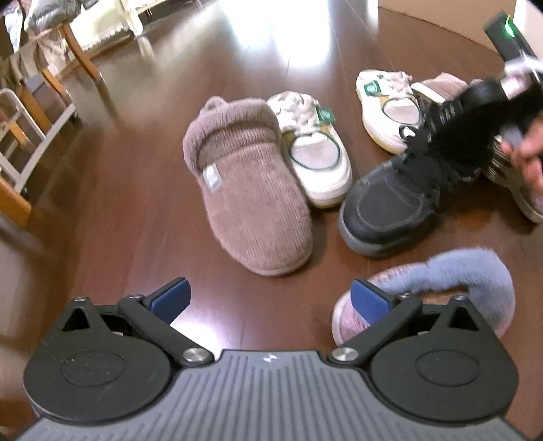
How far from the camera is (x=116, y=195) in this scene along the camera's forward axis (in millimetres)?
418

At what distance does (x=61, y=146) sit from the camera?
0.578m

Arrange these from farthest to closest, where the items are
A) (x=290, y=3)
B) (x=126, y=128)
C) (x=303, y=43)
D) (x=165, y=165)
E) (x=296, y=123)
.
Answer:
(x=290, y=3)
(x=303, y=43)
(x=126, y=128)
(x=165, y=165)
(x=296, y=123)

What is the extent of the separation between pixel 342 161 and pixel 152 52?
1.100 m

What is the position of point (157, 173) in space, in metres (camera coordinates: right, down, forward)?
(-0.213, -0.091, 0.432)

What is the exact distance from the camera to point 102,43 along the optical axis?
123.9 centimetres

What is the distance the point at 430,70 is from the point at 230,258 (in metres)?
0.796

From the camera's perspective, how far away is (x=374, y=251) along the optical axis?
0.857 ft

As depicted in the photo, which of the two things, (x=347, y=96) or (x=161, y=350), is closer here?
(x=161, y=350)

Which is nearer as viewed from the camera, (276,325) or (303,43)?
(276,325)

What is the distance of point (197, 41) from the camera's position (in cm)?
83.7

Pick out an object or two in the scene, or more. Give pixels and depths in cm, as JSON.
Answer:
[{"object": "blue-furred slipper", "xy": [441, 288], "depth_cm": 16.7}, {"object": "black fur-lined boot", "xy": [400, 193], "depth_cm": 25.2}, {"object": "brown corduroy slipper", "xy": [248, 190], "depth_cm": 29.0}, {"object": "dark wooden floor", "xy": [136, 210], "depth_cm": 39.2}]

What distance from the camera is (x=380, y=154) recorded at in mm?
396

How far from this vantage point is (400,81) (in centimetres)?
35.8

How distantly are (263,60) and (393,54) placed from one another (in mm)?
434

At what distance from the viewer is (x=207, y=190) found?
0.301m

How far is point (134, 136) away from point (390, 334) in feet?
2.028

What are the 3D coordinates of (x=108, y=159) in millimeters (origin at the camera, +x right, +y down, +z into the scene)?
(-378, -143, 482)
